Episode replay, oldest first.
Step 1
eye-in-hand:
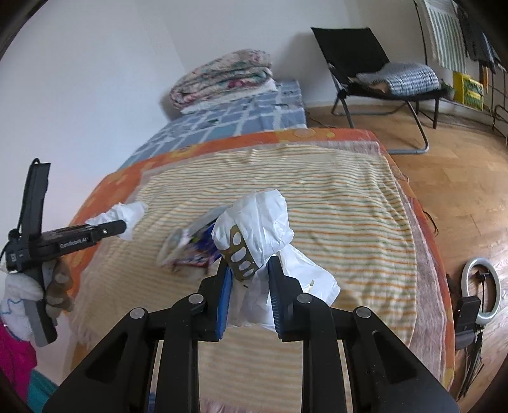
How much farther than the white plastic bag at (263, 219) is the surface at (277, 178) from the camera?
Approximately 9.8 in.
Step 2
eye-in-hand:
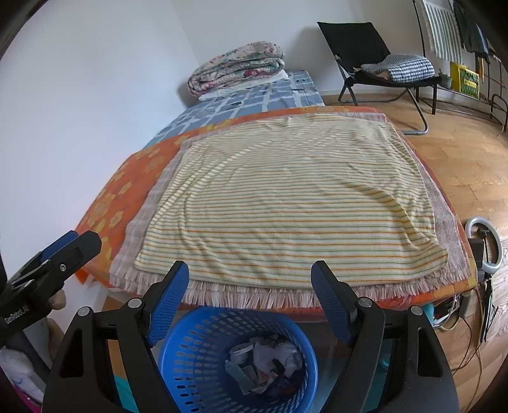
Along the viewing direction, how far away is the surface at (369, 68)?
Approximately 33.1 in.
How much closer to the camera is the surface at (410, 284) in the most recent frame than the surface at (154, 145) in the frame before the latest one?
29.4 in.
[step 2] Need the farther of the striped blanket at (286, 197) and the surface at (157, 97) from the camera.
The surface at (157, 97).
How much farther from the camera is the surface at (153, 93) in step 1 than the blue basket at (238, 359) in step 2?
28.7 in.
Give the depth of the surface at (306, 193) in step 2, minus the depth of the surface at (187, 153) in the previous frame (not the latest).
-11.0 in.
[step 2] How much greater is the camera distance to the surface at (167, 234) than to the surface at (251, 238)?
Approximately 2.2 in.
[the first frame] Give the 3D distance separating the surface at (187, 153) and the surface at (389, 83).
Approximately 36.5 in.
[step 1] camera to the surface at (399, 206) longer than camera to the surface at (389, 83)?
No.
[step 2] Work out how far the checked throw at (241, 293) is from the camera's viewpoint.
Approximately 9.1 in.
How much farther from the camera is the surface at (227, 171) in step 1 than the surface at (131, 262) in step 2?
3.6 in.
